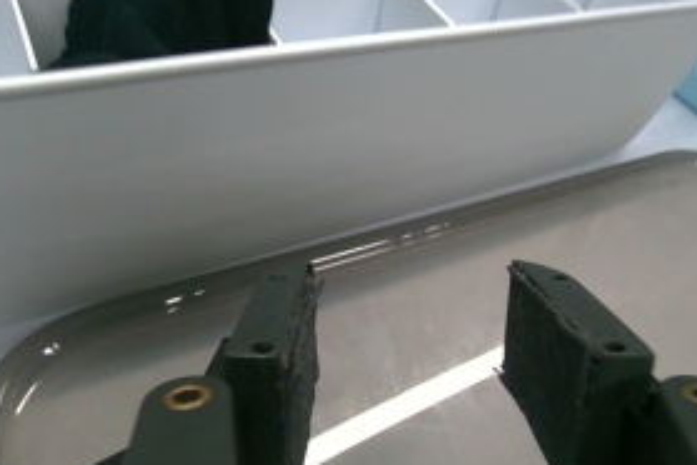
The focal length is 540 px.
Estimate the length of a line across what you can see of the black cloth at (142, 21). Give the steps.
Physical span ≈ 5.6 cm
Endpoints: (68, 21), (268, 21)
Span in pixels = 268 − 68 = 200 px
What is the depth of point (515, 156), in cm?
19.6
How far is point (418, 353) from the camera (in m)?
0.163
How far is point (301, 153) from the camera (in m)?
0.139
